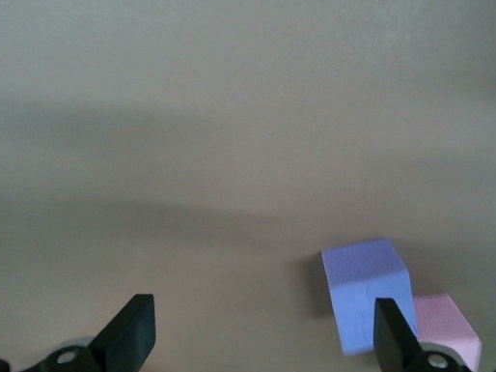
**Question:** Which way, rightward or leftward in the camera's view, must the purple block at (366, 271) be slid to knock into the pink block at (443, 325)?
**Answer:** rightward

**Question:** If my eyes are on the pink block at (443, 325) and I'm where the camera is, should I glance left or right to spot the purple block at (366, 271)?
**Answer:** left

